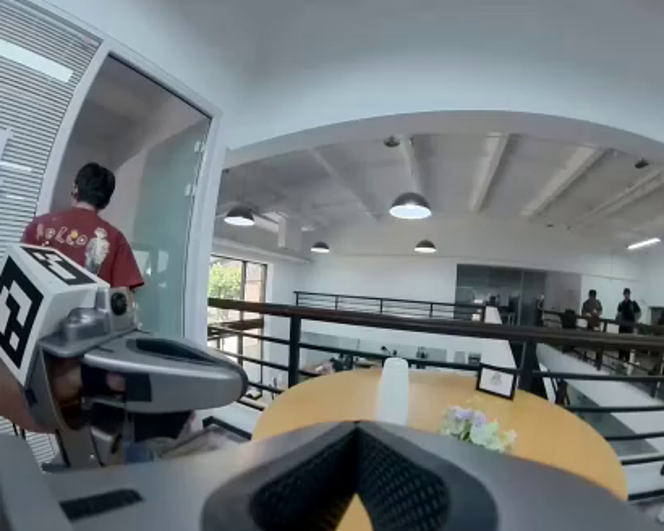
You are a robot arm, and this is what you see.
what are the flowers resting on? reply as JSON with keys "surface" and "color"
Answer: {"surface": "round table", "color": "light orange-brown"}
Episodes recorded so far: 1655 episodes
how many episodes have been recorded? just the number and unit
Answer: 1655 episodes
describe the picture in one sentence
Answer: A wrist-camera view from an upper level of a bright indoor space shows a round table with flowers, a small frame and a white upright object beside a dark railing, with a person in a red shirt at left and two people in the distance.
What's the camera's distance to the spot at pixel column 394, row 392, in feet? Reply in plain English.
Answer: Roughly 1.3ft.
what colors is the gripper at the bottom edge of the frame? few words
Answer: Gray and black
